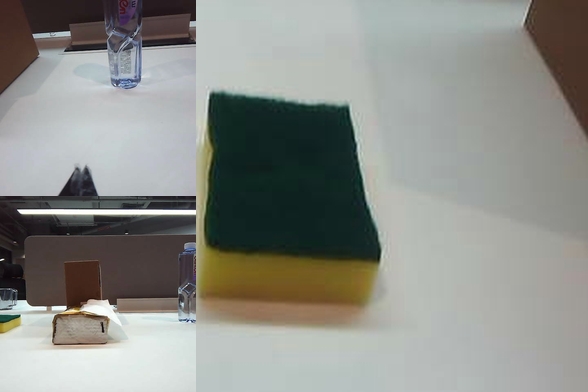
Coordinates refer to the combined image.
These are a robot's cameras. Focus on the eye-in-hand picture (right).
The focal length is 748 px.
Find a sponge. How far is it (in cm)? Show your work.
Location: (289, 199)
Edge pixels: (203, 195), (368, 205)
Size in the image = sqrt((368 - 203)^2 + (205 - 195)^2) = 165 px
True size: about 6.8 cm
Depth = focal length * true size / size in the image = 748 * 6.8 / 165 = 30.8 cm
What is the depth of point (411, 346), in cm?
29.2
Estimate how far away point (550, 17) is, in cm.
49.7
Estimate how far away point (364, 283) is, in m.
0.297
